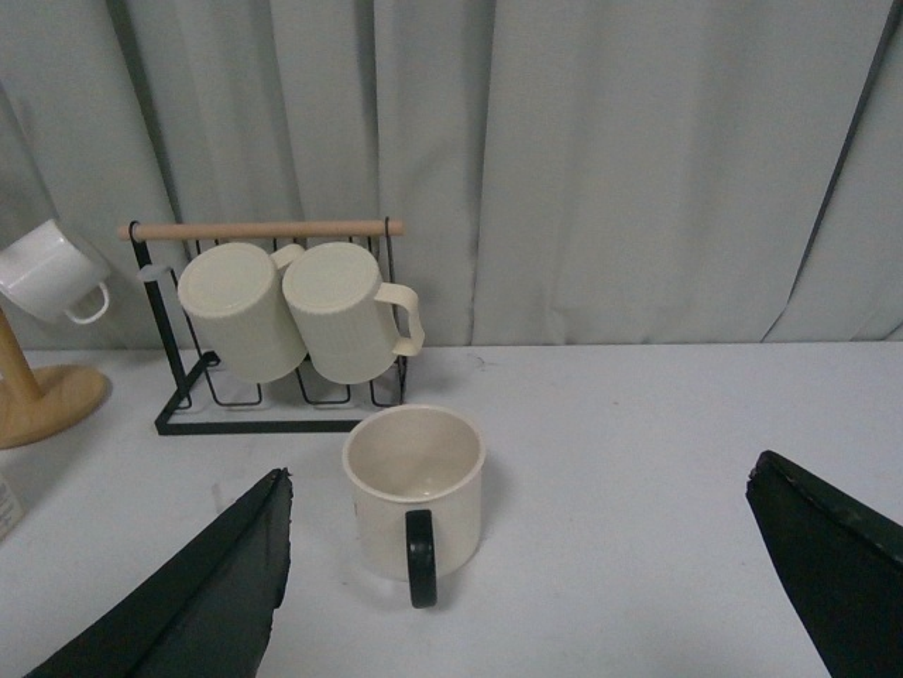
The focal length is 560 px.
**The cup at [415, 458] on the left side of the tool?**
yes

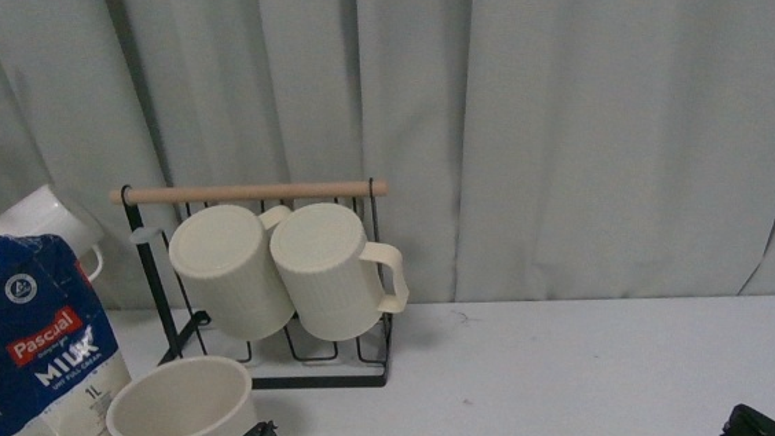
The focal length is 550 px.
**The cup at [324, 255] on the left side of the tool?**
yes

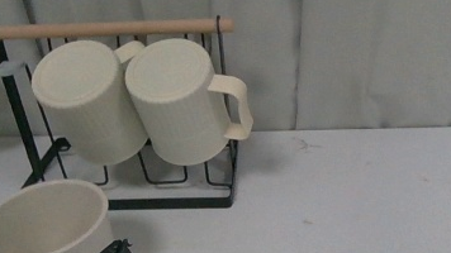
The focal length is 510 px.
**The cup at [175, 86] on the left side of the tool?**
yes

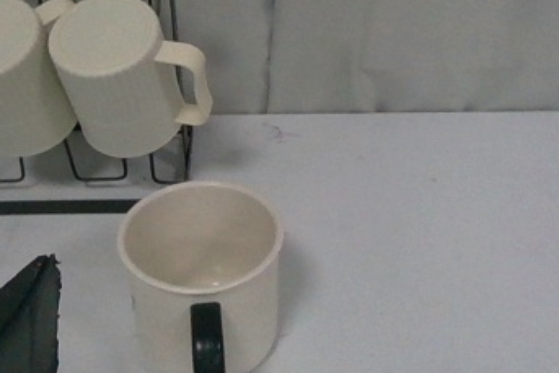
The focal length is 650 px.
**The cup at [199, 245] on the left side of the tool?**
yes

